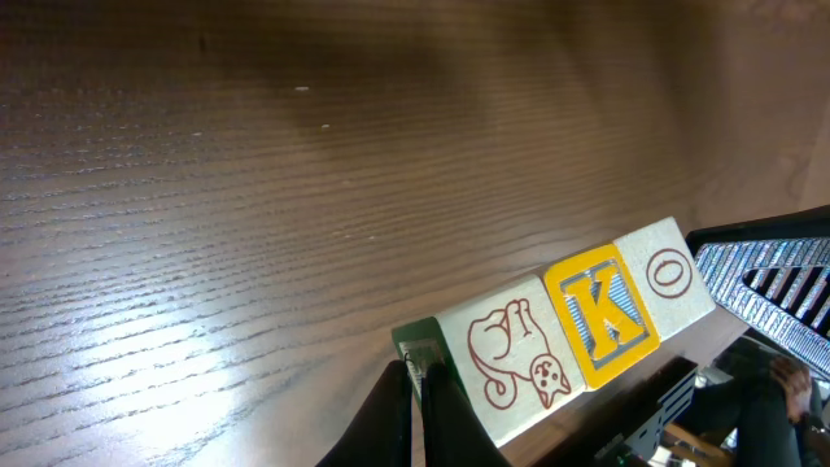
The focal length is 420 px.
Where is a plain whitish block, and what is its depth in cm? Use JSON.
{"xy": [652, 247], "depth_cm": 11.1}
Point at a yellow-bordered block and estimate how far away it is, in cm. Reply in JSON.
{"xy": [589, 283], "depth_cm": 10.1}
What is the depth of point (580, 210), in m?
0.306
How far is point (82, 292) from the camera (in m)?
0.142
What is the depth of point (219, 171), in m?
0.158
